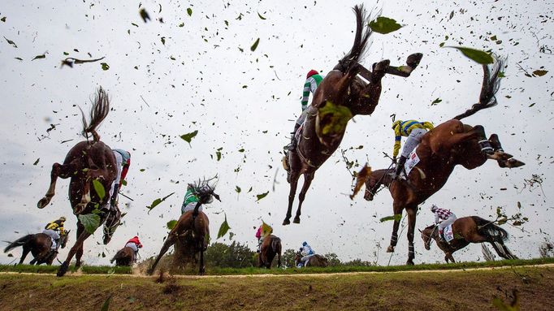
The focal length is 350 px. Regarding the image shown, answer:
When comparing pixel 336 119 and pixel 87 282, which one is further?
pixel 87 282

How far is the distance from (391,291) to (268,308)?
1.94m

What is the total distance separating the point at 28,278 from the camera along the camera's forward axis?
7125 millimetres

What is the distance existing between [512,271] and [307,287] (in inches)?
145

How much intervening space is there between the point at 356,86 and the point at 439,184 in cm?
449

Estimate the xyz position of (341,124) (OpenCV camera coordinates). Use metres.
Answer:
(0.49, -0.23, 2.62)

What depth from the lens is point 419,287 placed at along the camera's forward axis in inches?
225

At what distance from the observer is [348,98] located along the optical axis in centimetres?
498

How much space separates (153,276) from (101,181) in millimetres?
2299

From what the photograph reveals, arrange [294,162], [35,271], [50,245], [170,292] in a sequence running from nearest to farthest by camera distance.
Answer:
1. [170,292]
2. [294,162]
3. [35,271]
4. [50,245]

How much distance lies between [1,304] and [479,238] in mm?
10634

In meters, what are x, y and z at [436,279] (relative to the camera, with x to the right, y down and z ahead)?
(2.75, 2.14, 5.98)

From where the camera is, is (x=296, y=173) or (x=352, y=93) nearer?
(x=352, y=93)

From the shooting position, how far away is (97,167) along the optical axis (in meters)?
7.55

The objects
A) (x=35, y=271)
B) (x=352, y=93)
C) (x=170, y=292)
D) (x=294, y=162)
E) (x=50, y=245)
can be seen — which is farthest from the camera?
(x=50, y=245)

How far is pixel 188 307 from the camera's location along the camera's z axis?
5.52m

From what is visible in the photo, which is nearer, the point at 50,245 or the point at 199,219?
the point at 199,219

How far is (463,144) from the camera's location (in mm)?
7340

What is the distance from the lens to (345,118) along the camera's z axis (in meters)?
2.60

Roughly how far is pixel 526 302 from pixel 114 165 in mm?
8215

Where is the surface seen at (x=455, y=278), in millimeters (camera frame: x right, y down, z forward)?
(3068, 2125, 5977)

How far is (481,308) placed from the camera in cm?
503

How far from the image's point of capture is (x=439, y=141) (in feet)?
24.9
